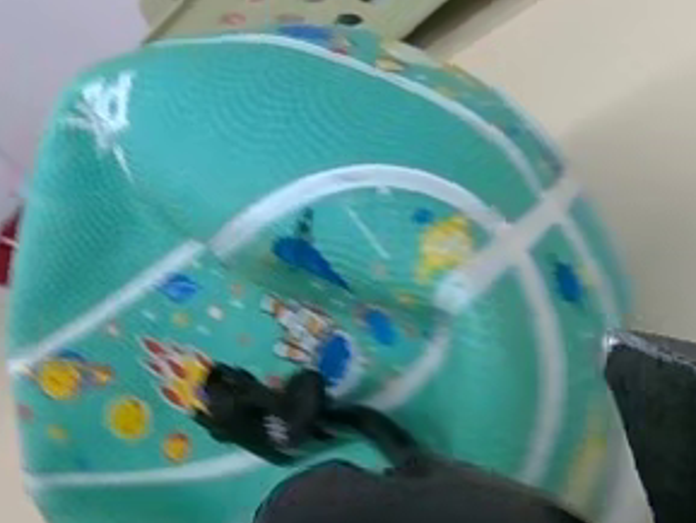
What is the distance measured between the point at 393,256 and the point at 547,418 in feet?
0.139

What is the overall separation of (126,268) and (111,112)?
46 millimetres

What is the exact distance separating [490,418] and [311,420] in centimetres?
3.9

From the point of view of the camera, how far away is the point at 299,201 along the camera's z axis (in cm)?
19.7

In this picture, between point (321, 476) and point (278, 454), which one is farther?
point (278, 454)

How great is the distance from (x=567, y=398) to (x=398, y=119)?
0.066m

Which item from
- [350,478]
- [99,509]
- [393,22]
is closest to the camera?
[350,478]

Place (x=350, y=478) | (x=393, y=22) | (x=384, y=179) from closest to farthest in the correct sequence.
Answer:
(x=350, y=478) < (x=384, y=179) < (x=393, y=22)

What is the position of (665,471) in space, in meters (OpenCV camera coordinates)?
(0.029, 0.020, 0.093)

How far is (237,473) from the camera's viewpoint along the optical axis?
0.236 meters

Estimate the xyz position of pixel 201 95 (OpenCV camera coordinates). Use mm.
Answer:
(-33, -38, 213)

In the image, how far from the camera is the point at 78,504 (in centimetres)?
25.1

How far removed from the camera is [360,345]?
20.7 centimetres

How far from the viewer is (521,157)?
0.670 feet

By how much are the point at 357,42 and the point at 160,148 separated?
0.168 ft

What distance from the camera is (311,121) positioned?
204 mm

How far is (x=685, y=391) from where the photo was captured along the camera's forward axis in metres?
0.089

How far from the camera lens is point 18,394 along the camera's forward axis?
26.3 centimetres

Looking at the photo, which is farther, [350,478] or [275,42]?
[275,42]

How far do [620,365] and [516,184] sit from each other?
0.324 ft

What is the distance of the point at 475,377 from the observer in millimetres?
186

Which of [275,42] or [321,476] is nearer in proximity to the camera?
[321,476]

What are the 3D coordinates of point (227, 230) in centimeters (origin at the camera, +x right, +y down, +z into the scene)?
(-2.7, -0.7, 20.6)
